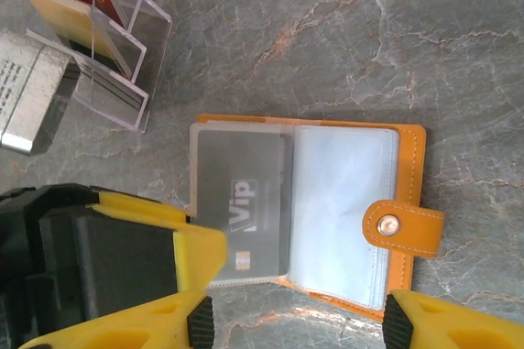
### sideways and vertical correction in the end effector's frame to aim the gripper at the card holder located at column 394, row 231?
right by 4.3 cm, down by 2.1 cm

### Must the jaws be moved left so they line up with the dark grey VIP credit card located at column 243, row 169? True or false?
true

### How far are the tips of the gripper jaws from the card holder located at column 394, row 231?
7.9 cm

